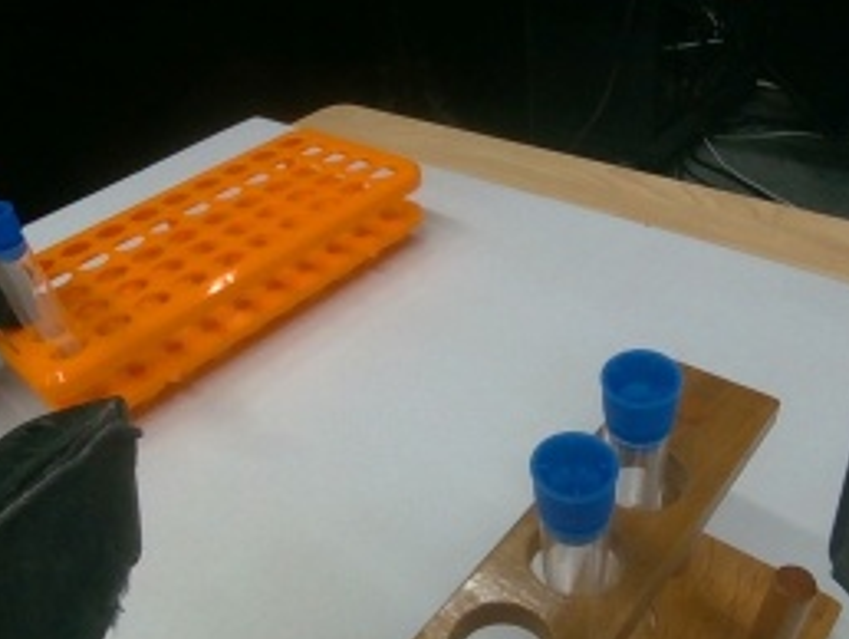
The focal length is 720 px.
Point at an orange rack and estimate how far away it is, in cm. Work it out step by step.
Position in the image: (199, 265)
Edge pixels: (14, 367), (417, 165)
Apparent size = √((417 − 14)² + (367 − 165)²) = 451 px
Real size ≈ 24.1 cm
Depth = focal length × real size / apparent size = 720 × 24.1 / 451 = 38.5 cm
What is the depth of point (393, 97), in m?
1.705
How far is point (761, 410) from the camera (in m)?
0.191
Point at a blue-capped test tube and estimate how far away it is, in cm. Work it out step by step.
Position in the image: (574, 462)
Edge pixels: (538, 513), (610, 513)
Apparent size = 610 − 538 = 72 px
Real size ≈ 1.3 cm
Depth = focal length × real size / apparent size = 720 × 1.3 / 72 = 13.0 cm
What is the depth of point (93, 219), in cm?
54.3
